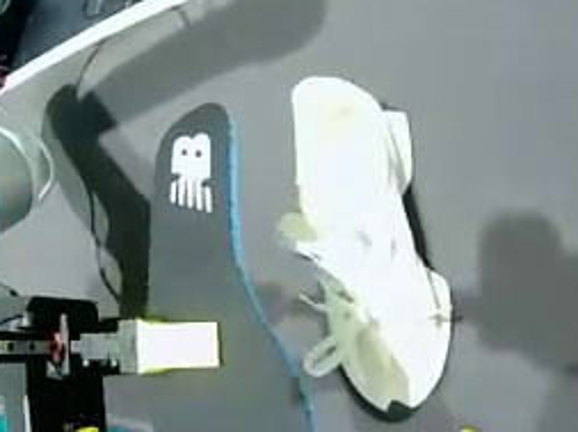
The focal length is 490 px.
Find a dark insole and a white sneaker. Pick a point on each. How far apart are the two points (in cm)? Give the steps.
Dark insole: at (234, 426), depth ≈ 22.2 cm
White sneaker: at (387, 302), depth ≈ 36.7 cm
Difference in the image plane ≈ 11.0 cm
Depth difference = 36.7 - 22.2 = 14.5 cm
Distance = sqrt(difference in the image plane^2 + depth difference^2) = sqrt(11.0^2 + 14.5^2) = 18.2 cm
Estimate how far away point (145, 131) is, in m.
0.617
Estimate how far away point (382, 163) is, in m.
0.365
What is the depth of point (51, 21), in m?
2.039
